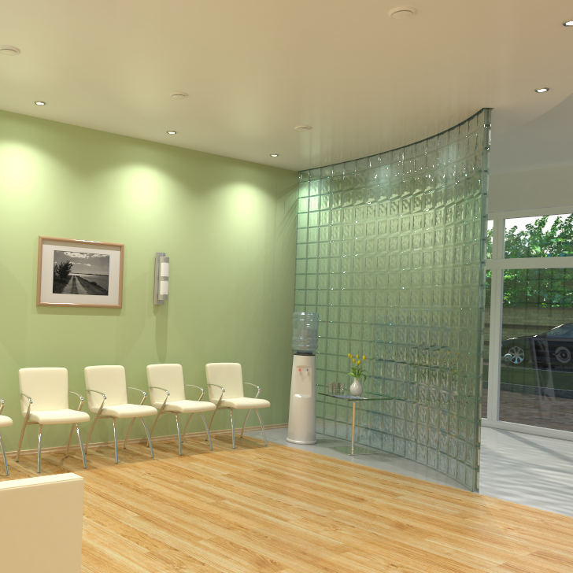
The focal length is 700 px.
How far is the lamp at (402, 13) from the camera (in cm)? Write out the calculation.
Endpoints: (388, 12), (416, 12)
Physical size ≈ 16.9 cm
Apparent size = 416 - 388 = 28 px
Distance = focal length · physical size / apparent size = 700 · 16.9 / 28 = 422.5 cm
